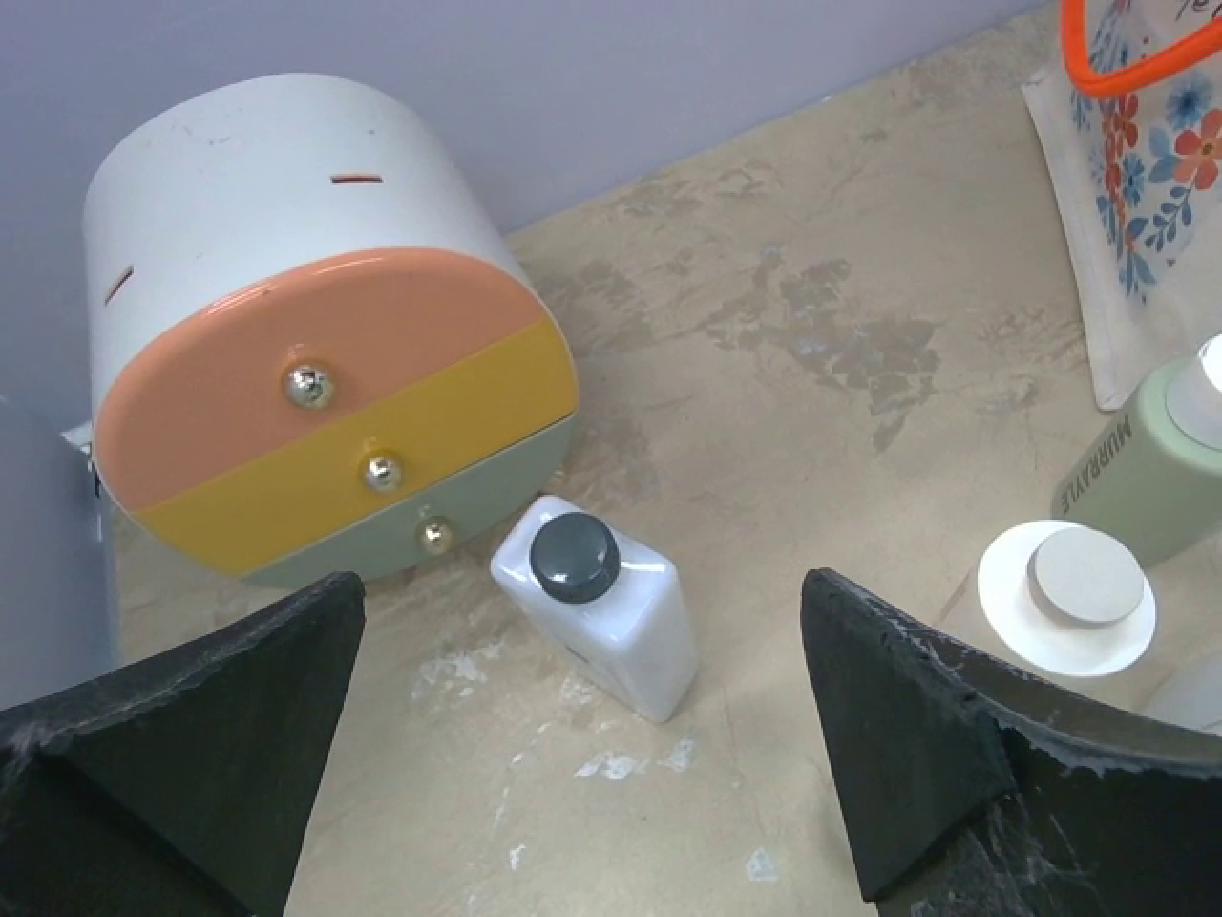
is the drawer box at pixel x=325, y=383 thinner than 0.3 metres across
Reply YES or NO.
YES
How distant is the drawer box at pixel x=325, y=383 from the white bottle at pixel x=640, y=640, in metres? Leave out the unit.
0.174
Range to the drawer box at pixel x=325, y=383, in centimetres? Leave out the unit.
32.1
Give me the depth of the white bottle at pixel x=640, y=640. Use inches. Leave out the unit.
12.0
